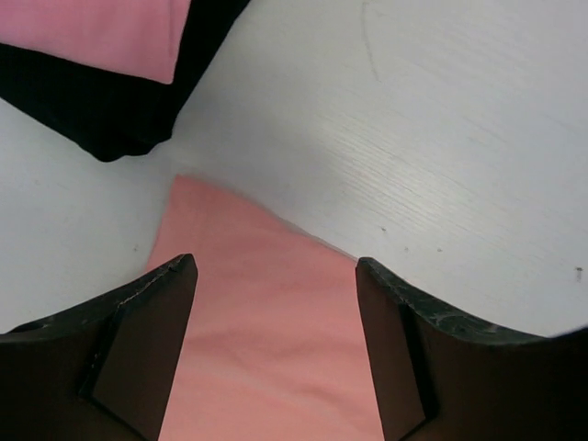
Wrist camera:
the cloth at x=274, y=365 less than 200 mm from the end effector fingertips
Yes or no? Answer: yes
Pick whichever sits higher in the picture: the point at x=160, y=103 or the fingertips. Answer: the point at x=160, y=103
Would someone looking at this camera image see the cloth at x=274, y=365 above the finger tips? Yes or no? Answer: no
